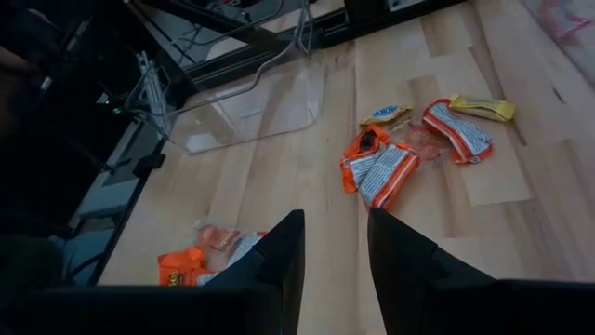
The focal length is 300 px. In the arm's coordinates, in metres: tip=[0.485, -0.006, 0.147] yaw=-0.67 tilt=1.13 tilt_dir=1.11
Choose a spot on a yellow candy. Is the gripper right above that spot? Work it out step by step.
Yellow candy: at (495, 110)
Going straight down, the gripper lands at: (403, 325)
Offset right in the picture ≈ 0.121 m
Offset up in the picture ≈ 0.161 m
Picture right, in the arm's axes = (cos(yaw), sin(yaw)) = (cos(-0.67), sin(-0.67)) = (0.784, -0.621)
Picture up, in the arm's axes = (-sin(yaw), cos(yaw)) = (0.621, 0.784)
Move = offset right × picture right + offset up × picture up = 0.121 × (0.784, -0.621) + 0.161 × (0.621, 0.784) = (0.195, 0.051) m
Target = tip + move = (0.485, -0.006) + (0.195, 0.051) = (0.680, 0.045) m
Length of the move = √(0.195² + 0.051²) = 0.202 m
Lined up (within 0.02 m)? 0.202 ≥ 0.02, so no
